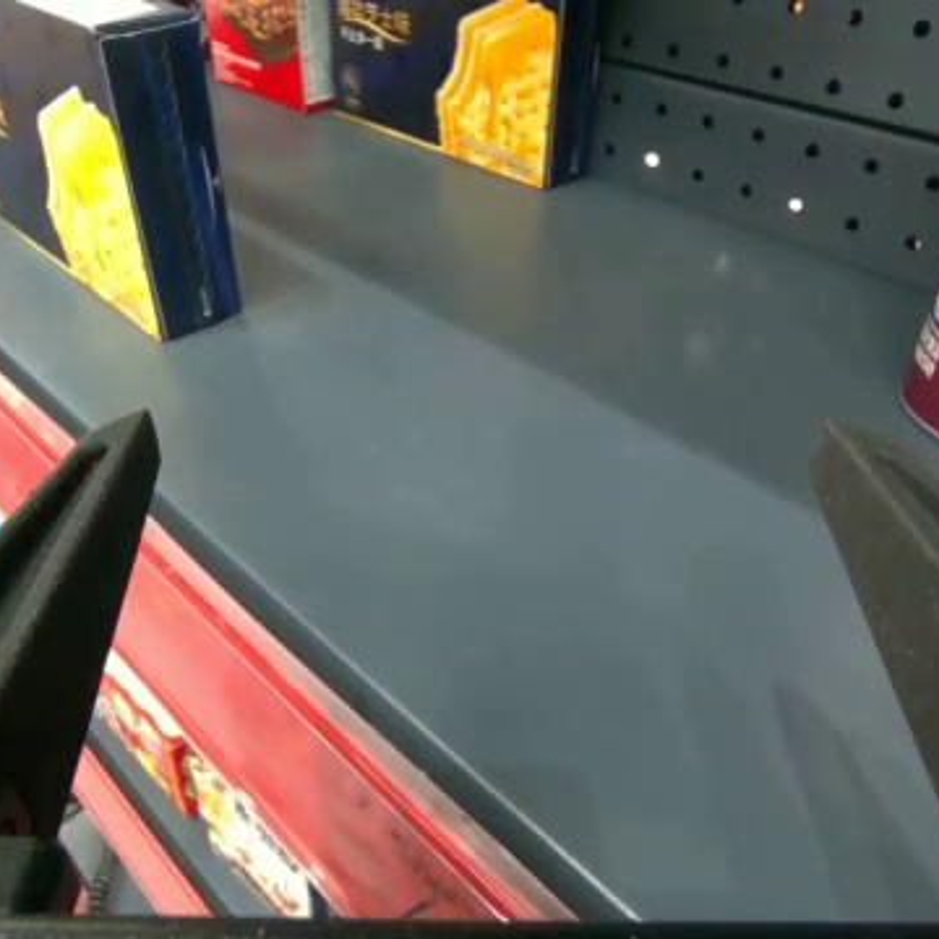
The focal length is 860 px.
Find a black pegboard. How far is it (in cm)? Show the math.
Pixel: (854, 191)
Opposite edges: (765, 230), (795, 108)
Apparent size = sqrt((795 - 765)^2 + (230 - 108)^2) = 126 px
Real size: about 5.4 cm
Depth = focal length * real size / apparent size = 860 * 5.4 / 126 = 36.9 cm
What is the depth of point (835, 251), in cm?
38.8
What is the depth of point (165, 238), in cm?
29.3
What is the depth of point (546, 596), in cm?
23.4
